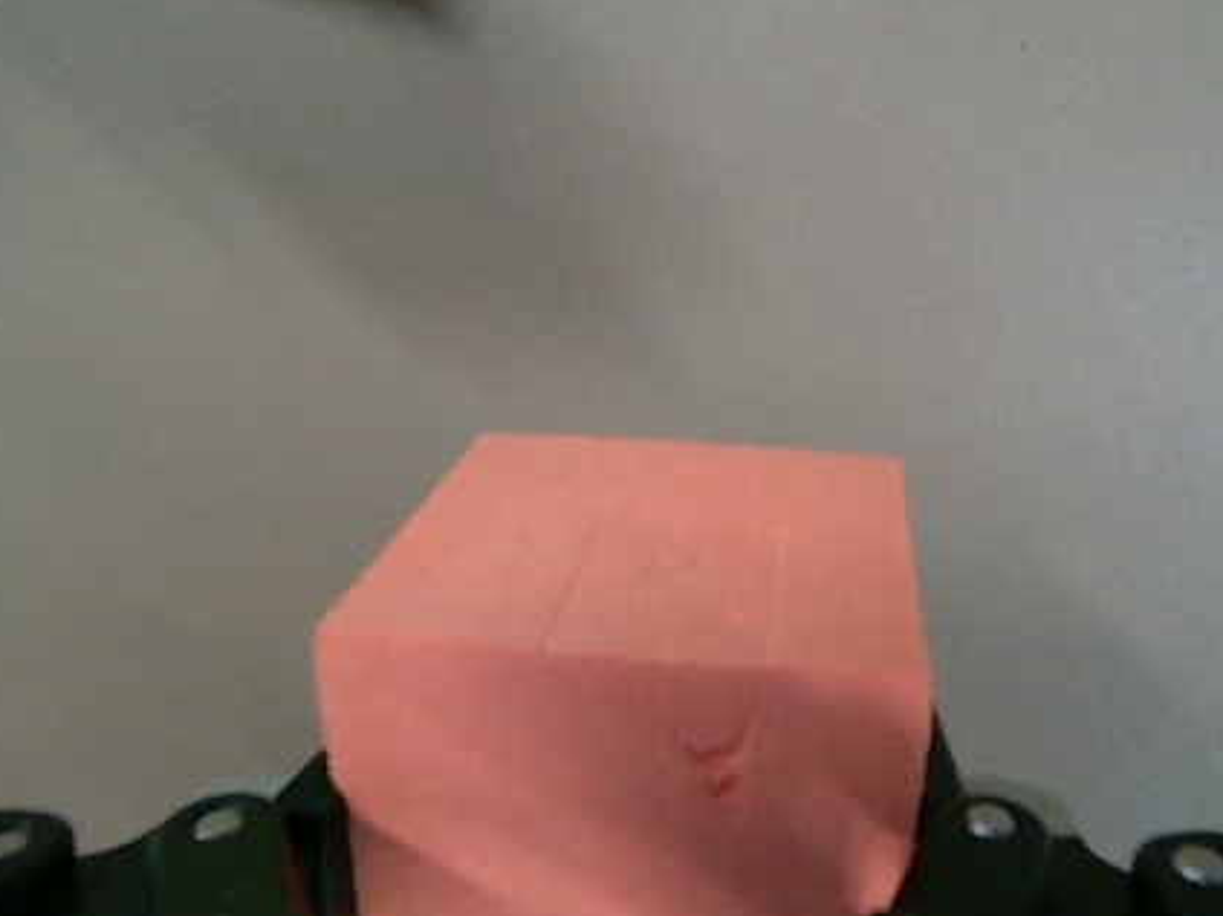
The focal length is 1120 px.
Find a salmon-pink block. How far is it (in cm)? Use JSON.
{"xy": [625, 680], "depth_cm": 10.9}
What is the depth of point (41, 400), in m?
0.36
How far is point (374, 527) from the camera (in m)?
0.35
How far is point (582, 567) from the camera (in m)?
0.13
